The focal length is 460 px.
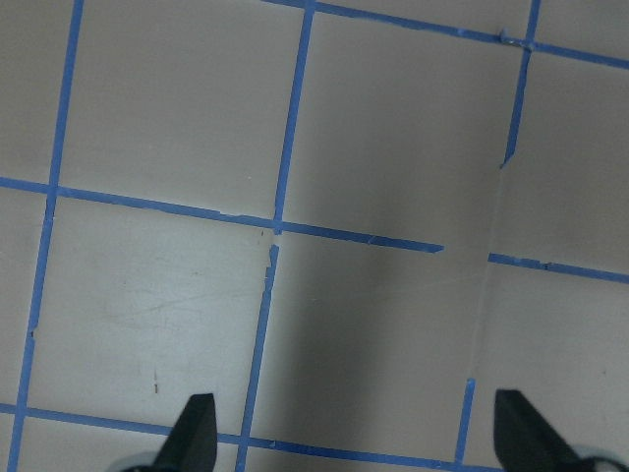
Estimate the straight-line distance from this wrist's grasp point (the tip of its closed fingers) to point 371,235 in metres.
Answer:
0.348

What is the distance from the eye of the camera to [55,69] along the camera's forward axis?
478mm

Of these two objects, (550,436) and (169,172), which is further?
(169,172)

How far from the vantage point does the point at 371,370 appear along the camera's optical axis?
0.504 metres

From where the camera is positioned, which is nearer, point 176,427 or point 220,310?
point 176,427

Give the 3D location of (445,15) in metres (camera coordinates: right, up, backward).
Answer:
(0.140, 0.243, -0.498)

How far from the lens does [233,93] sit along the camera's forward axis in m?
0.488

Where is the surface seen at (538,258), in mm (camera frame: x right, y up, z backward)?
(247, -23, -511)

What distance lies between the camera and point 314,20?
490 millimetres

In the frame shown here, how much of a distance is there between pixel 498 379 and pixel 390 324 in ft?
0.454

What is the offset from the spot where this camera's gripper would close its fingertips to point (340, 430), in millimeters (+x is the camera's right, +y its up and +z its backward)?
(13, -155, -343)

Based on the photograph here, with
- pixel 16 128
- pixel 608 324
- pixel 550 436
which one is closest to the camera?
pixel 550 436

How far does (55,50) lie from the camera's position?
0.477 m

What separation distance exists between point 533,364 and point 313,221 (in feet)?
0.970

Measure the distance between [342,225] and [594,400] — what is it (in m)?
0.351

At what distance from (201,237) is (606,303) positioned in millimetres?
460

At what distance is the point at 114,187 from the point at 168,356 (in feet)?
0.623

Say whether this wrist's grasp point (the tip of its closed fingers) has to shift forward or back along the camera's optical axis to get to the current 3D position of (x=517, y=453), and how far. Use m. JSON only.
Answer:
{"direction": "back", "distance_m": 0.032}

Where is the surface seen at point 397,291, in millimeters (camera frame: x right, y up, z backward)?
(89, -59, -503)

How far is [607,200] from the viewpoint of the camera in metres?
0.513

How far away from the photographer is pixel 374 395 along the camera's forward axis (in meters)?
0.505

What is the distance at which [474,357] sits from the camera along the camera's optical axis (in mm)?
510

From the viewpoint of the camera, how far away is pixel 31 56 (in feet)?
1.561

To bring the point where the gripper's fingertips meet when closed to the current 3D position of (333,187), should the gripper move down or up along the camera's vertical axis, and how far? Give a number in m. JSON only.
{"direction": "up", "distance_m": 0.113}

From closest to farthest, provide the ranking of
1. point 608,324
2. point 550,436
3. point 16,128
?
1. point 550,436
2. point 16,128
3. point 608,324

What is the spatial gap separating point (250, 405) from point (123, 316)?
167mm

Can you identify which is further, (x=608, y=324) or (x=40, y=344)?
(x=608, y=324)
